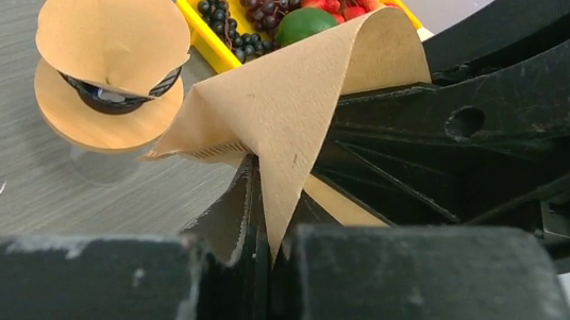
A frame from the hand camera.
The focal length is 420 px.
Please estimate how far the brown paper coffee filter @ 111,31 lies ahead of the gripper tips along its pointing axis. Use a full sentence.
Along where the gripper points, the separation between its tips and the brown paper coffee filter @ 111,31 is 19.0 centimeters.

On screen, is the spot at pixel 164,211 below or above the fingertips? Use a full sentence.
In the photo, the spot at pixel 164,211 is below the fingertips.

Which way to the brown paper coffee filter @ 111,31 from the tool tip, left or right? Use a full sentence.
From the hand's current position, the brown paper coffee filter @ 111,31 is to the left.

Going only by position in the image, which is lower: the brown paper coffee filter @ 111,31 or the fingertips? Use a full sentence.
In the image, the fingertips appear lower than the brown paper coffee filter @ 111,31.

